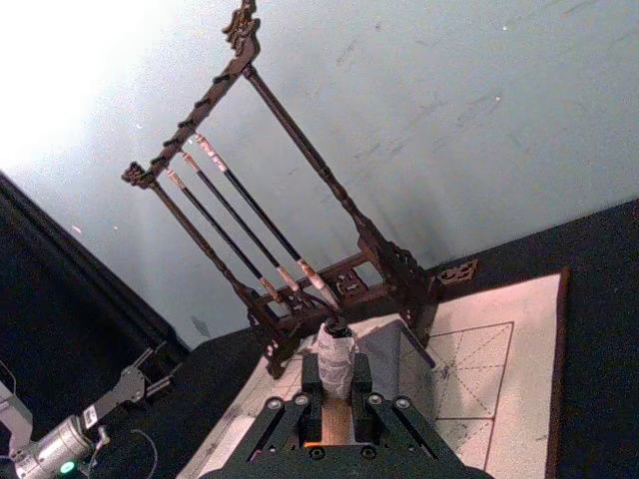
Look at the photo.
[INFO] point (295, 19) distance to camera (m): 0.437
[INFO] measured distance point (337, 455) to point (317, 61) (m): 0.442
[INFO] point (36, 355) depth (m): 0.934
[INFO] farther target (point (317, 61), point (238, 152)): point (238, 152)
